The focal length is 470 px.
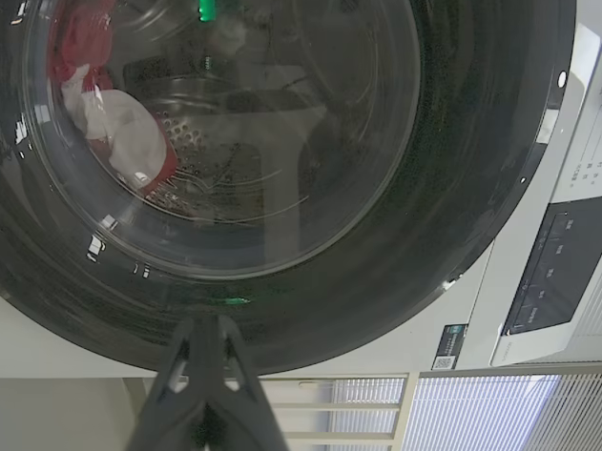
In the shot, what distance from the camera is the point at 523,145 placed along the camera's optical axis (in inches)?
13.97

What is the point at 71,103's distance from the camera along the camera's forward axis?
0.38 meters

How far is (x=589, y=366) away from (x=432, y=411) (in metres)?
0.53

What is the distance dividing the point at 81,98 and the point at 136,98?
0.167 feet

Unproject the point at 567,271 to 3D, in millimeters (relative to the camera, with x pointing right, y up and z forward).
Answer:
(239, -44, 469)

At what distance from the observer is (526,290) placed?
470 millimetres

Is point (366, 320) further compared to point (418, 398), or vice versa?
point (418, 398)

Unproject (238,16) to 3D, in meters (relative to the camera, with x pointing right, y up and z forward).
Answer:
(-0.050, 0.165, 0.385)

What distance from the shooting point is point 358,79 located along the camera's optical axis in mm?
406

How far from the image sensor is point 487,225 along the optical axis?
0.38 meters

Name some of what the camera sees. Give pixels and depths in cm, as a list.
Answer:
- clothes (101, 103): 39.4 cm

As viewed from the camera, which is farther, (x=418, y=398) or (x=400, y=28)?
(x=418, y=398)

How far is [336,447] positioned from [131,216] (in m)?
1.49

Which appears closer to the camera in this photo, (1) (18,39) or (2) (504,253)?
(1) (18,39)

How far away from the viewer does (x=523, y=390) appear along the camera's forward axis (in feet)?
5.67

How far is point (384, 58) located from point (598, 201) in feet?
0.72

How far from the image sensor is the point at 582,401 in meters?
1.78

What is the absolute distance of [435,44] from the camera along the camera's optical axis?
36.2cm
